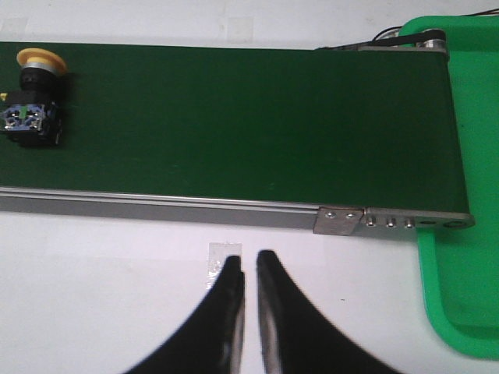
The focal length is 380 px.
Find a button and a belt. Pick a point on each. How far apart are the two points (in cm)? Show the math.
Button: pixel (32, 110), depth: about 31.1 cm
Belt: pixel (235, 118), depth: about 32.8 cm
Gap in the image plane: about 16.2 cm
Depth gap = 32.8 - 31.1 = 1.7 cm
Distance = sqrt(gap in the image plane^2 + depth gap^2) = sqrt(16.2^2 + 1.7^2) = 16.3 cm
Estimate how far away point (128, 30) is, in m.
0.460
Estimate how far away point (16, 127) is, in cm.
30.7
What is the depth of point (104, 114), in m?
0.336
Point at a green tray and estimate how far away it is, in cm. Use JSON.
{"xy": [468, 257], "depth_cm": 33.8}
